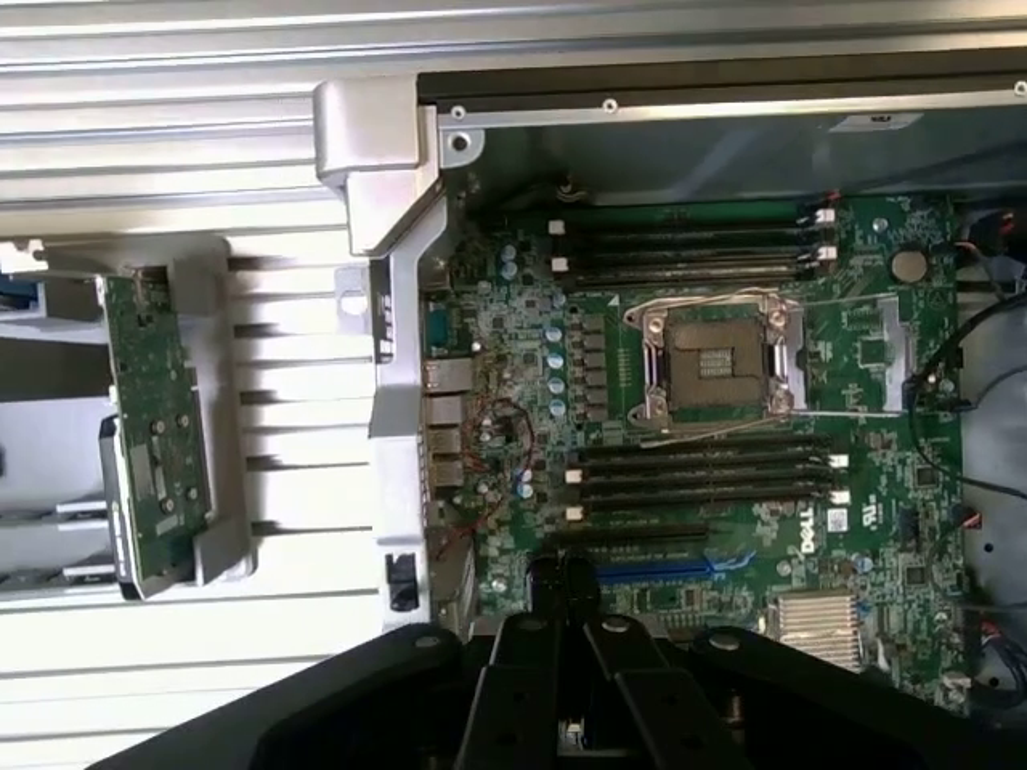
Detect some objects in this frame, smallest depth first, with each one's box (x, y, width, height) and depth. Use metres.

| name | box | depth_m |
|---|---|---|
| grey metal bracket | [315, 75, 128, 182] | 0.207 |
| green circuit board | [98, 273, 112, 311] | 0.317 |
| black RAM slot | [560, 263, 242, 31] | 0.353 |
| black RAM slot | [570, 247, 242, 29] | 0.353 |
| black RAM slot | [562, 229, 261, 29] | 0.354 |
| black RAM slot | [566, 217, 240, 20] | 0.354 |
| black RAM slot | [571, 257, 227, 25] | 0.354 |
| black RAM slot | [576, 465, 258, 35] | 0.355 |
| open silver computer case | [315, 53, 712, 658] | 0.355 |
| black RAM slot | [579, 432, 254, 32] | 0.355 |
| black RAM slot | [583, 484, 247, 31] | 0.356 |
| black RAM slot | [581, 448, 244, 30] | 0.356 |
| metal CPU socket | [624, 294, 178, 138] | 0.357 |
| green circuit board | [425, 197, 541, 514] | 0.357 |
| green computer motherboard | [424, 197, 542, 514] | 0.358 |
| black RAM slot | [547, 523, 164, 26] | 0.358 |
| silver heatsink | [775, 590, 85, 81] | 0.361 |

